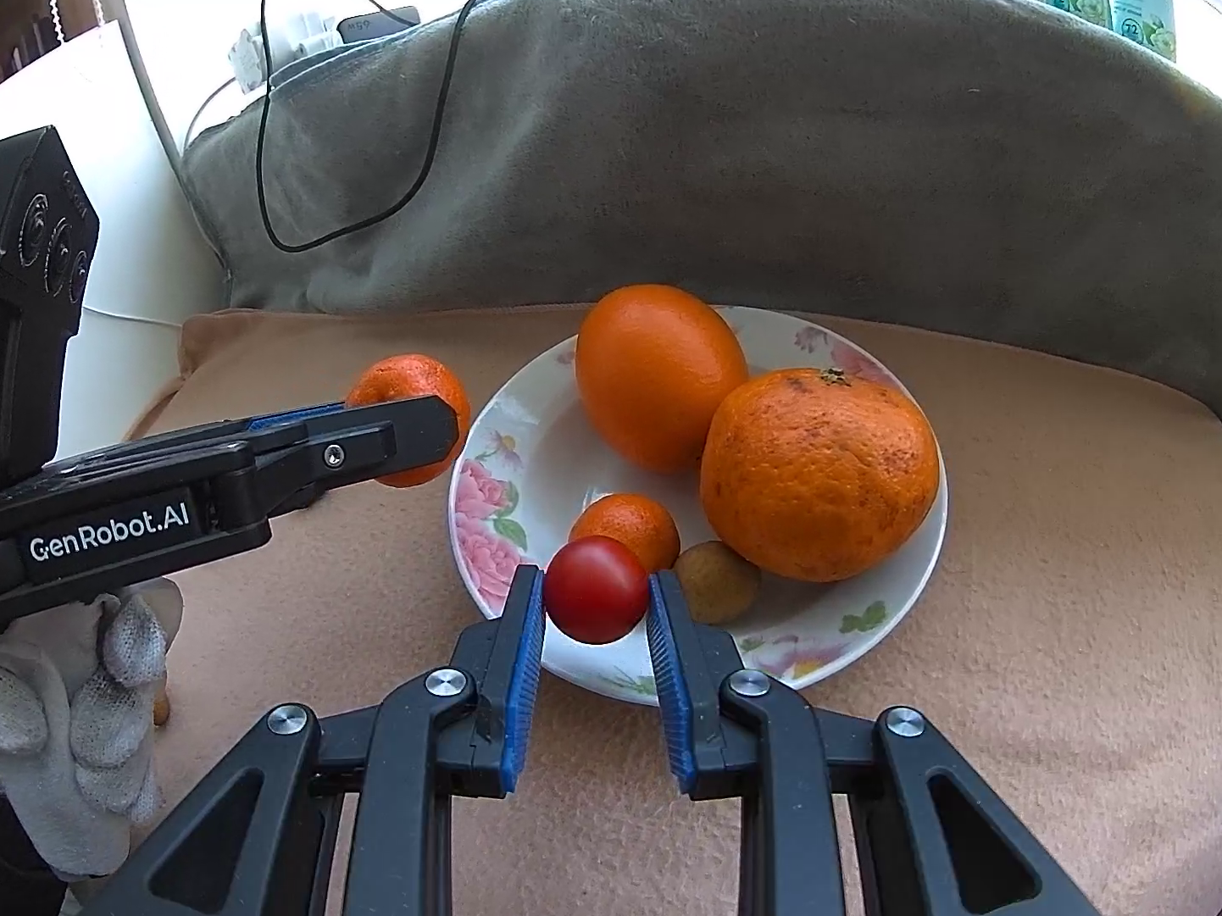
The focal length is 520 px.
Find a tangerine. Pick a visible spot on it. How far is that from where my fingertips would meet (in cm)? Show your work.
Where the fingertips would meet: pixel (594, 595), depth ~ 12.9 cm
Tangerine: pixel (659, 358), depth ~ 17.1 cm
Forward = object depth - fingertip depth = 17.1 - 12.9 = 4.2 cm
Right of the fingertips ~ 2.2 cm
Down from the fingertips ~ -6.8 cm
Total distance = sqrt(forward**2 + right**2 + down**2) = sqrt(4.2**2 + 2.2**2 + (-6.8)**2) = 8.3 cm
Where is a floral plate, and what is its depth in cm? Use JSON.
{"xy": [532, 464], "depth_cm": 20.8}
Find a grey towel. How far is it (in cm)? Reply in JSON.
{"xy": [923, 151], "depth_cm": 15.3}
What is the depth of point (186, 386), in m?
0.38
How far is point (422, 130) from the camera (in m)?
0.23
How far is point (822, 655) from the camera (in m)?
0.12
